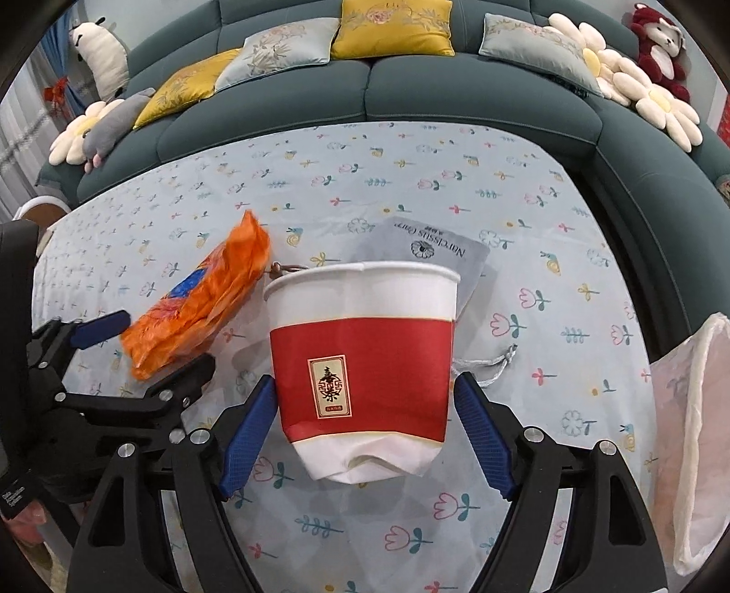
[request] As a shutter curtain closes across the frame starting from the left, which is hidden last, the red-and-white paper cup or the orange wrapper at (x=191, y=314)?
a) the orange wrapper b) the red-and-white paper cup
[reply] b)
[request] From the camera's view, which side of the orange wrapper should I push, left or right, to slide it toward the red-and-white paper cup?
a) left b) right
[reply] a)
